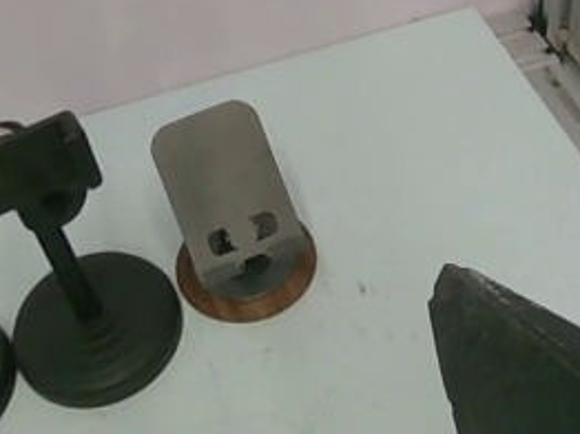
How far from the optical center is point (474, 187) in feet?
1.963

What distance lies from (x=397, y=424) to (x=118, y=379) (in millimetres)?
165

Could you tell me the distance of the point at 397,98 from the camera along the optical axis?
66.3 cm

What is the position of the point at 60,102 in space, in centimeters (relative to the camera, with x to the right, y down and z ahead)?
(-18.5, -9.2, 68.3)

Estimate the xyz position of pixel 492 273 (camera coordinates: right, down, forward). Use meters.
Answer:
(0.123, 0.034, 0.551)

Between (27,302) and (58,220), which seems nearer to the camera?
(58,220)

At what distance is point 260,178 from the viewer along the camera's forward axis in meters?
0.517

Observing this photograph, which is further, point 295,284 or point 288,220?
point 295,284

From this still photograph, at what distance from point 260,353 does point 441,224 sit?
0.148 meters

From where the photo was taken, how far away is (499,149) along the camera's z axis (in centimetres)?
61.6

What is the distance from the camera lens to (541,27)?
2.386 ft

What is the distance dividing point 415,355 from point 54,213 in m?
0.227

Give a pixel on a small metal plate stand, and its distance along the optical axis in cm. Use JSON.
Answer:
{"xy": [235, 195], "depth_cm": 51.5}

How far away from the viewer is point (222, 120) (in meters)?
0.512

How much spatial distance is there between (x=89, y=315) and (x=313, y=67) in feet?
0.926

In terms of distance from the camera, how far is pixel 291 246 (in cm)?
52.0

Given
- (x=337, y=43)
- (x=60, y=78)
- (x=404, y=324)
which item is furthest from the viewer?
(x=337, y=43)

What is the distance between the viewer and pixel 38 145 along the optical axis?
0.402 m
